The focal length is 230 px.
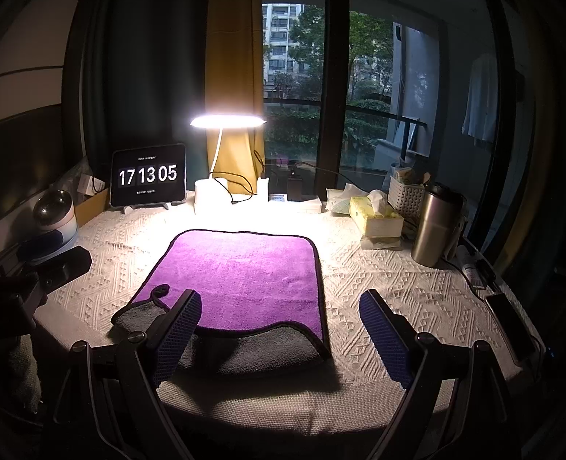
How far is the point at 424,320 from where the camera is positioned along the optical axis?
0.935 ft

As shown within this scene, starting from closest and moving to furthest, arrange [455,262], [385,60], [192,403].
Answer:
[192,403] → [455,262] → [385,60]

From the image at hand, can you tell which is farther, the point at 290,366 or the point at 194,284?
the point at 194,284

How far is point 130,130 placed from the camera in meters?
0.562

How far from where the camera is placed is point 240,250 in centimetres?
44.1

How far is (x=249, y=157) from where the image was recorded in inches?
23.52

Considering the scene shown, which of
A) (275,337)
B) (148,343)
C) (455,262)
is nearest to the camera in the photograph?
(148,343)

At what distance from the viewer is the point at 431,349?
0.201 feet

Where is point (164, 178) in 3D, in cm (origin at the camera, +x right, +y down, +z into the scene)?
(-35.4, -15.2, 59.2)

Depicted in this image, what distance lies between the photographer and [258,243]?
0.466m

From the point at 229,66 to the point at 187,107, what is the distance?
0.175m

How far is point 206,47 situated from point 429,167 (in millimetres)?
2332

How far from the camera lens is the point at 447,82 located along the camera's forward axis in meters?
1.417

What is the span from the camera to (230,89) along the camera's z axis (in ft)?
1.626

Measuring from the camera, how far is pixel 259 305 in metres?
0.319

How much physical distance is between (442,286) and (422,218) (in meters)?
0.145

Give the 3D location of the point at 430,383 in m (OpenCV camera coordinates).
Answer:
(0.046, 0.048, 0.046)

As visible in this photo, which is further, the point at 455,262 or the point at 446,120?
the point at 446,120

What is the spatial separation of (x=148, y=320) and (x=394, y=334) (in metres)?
0.311

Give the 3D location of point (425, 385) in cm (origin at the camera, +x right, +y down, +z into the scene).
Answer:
(4.4, 4.8, 4.7)

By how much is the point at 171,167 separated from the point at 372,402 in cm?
71.1

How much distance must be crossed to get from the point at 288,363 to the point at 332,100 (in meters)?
0.704

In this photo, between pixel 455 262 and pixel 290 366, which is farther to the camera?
pixel 455 262
